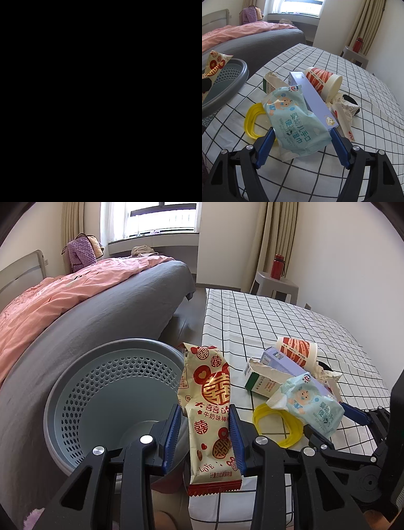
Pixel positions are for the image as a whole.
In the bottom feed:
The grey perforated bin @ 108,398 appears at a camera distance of 0.322 meters.
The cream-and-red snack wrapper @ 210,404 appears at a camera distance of 0.113 meters.
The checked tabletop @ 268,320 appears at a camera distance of 0.428 meters.
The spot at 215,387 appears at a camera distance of 0.123 meters.
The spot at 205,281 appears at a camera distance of 1.852 meters.
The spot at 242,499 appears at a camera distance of 0.127 meters.
